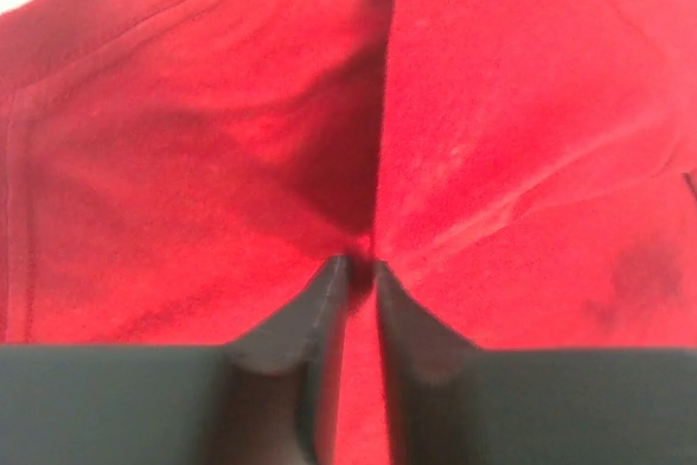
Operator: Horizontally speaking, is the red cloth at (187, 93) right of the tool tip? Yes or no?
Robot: no
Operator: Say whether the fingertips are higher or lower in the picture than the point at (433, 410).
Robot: In the picture, the fingertips appear higher than the point at (433, 410).
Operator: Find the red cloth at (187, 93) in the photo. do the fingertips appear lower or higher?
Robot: In the photo, the fingertips appear lower than the red cloth at (187, 93).
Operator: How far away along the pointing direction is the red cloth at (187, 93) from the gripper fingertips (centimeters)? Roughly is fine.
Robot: 4 cm in the pointing direction.
